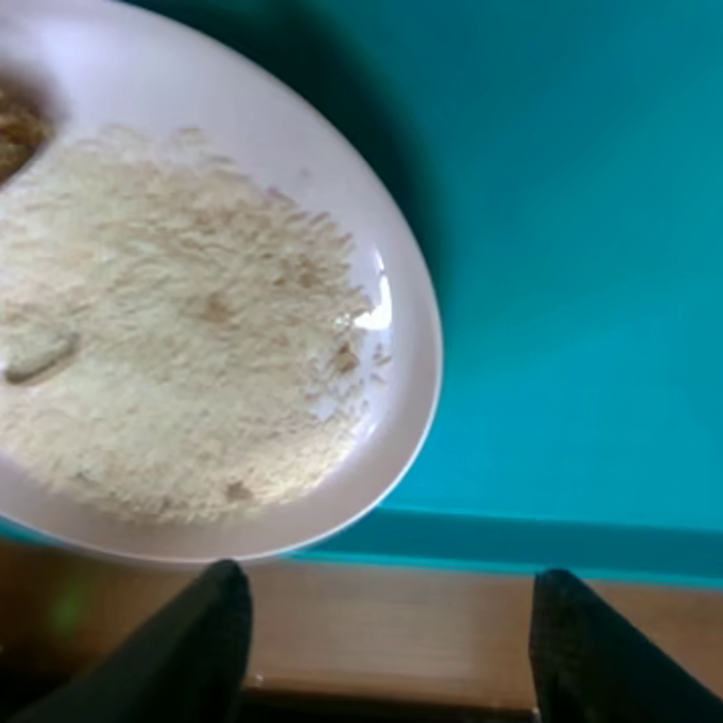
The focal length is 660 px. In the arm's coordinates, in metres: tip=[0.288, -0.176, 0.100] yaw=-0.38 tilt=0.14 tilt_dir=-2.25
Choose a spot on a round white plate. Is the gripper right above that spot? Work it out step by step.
Round white plate: at (139, 73)
Spot straight below the gripper: (409, 293)
Offset right in the image ~ -0.066 m
Offset up in the image ~ 0.052 m
Image right, in the arm's axes = (cos(yaw), sin(yaw)) = (cos(-0.38), sin(-0.38)) = (0.929, -0.371)
Image up, in the arm's axes = (-sin(yaw), cos(yaw)) = (0.371, 0.929)
Move = offset right * image right + offset up * image up = -0.066 * (0.929, -0.371) + 0.052 * (0.371, 0.929) = (-0.042, 0.073) m
Target = tip + move = (0.288, -0.176) + (-0.042, 0.073) = (0.246, -0.103) m
Length of the move = sqrt((-0.042)**2 + 0.073**2) = 0.084 m
Lined up (within 0.02 m)? 0.084 >= 0.02, so no
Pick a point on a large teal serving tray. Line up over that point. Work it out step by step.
Large teal serving tray: at (709, 181)
Spot straight below the gripper: (409, 293)
Offset right in the image ~ 0.076 m
Offset up in the image ~ 0.027 m
Image right, in the arm's axes = (cos(yaw), sin(yaw)) = (cos(-0.38), sin(-0.38)) = (0.929, -0.371)
Image up, in the arm's axes = (-sin(yaw), cos(yaw)) = (0.371, 0.929)
Move = offset right * image right + offset up * image up = 0.076 * (0.929, -0.371) + 0.027 * (0.371, 0.929) = (0.081, -0.003) m
Target = tip + move = (0.288, -0.176) + (0.081, -0.003) = (0.369, -0.179) m
Length of the move = sqrt(0.081**2 + (-0.003)**2) = 0.081 m
Lined up before the move (within 0.02 m)? 0.081 >= 0.02, so no
